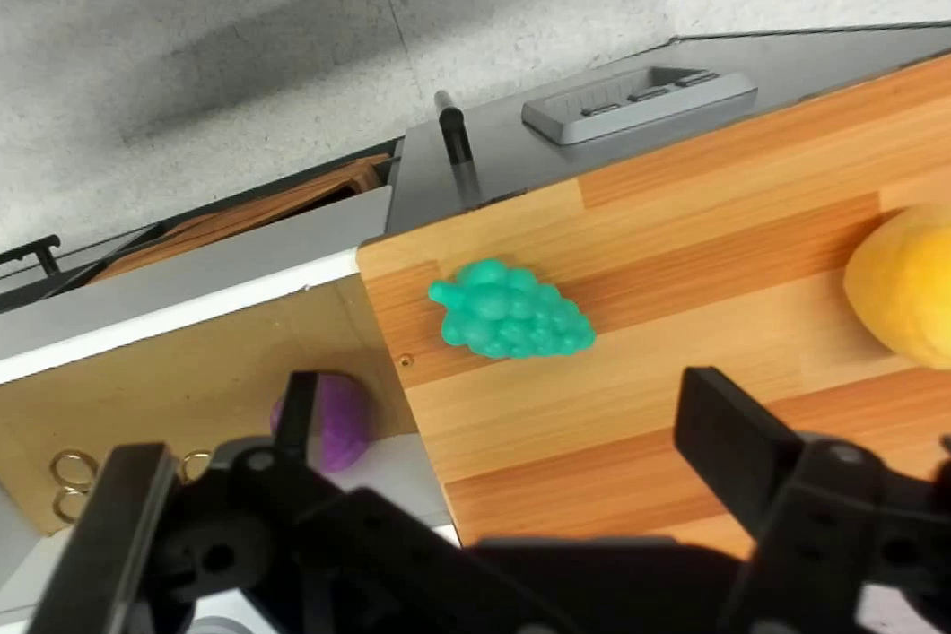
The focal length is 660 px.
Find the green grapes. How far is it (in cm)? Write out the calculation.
Pixel: (515, 310)
Opposite edges: (445, 308), (580, 308)
Span in pixels = 580 − 445 = 135 px
Actual span ≈ 6.0 cm
Distance = focal length × actual span / span in pixels = 660 × 6.0 / 135 = 29.3 cm
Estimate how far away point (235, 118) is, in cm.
86.7
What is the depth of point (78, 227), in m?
0.94
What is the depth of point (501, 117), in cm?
62.0
